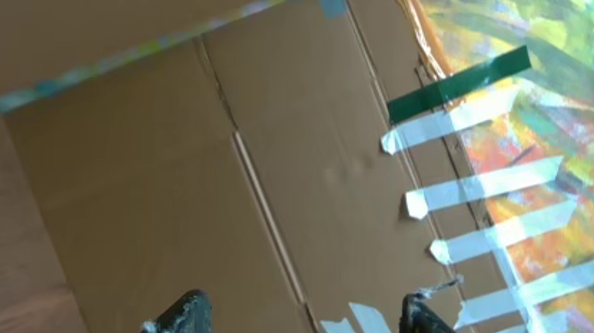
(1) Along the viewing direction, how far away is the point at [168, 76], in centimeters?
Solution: about 95.8 cm
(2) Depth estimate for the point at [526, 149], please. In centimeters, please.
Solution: about 97.0 cm
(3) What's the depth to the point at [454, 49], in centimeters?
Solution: about 96.0 cm
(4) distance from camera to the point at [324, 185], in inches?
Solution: about 38.1 in
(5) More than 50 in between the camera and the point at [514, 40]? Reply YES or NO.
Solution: NO
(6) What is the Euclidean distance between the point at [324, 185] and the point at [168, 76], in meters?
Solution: about 0.392 m
